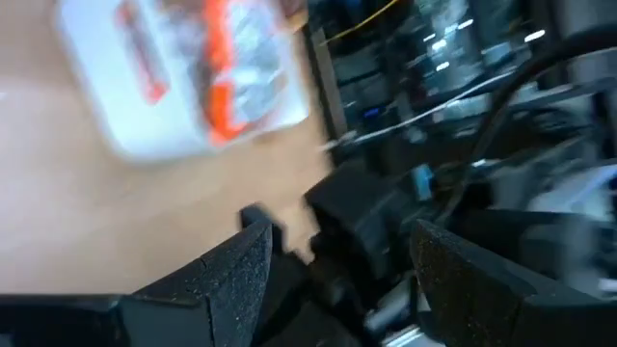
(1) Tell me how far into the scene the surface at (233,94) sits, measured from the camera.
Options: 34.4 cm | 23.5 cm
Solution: 23.5 cm
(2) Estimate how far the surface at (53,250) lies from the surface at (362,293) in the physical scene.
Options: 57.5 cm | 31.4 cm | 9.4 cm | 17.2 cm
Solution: 17.2 cm
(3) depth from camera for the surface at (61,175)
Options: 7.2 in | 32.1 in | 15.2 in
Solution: 7.2 in
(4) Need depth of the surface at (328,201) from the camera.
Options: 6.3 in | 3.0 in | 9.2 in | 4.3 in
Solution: 6.3 in
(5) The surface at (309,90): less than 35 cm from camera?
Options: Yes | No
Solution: No
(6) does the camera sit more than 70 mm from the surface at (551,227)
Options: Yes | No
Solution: Yes
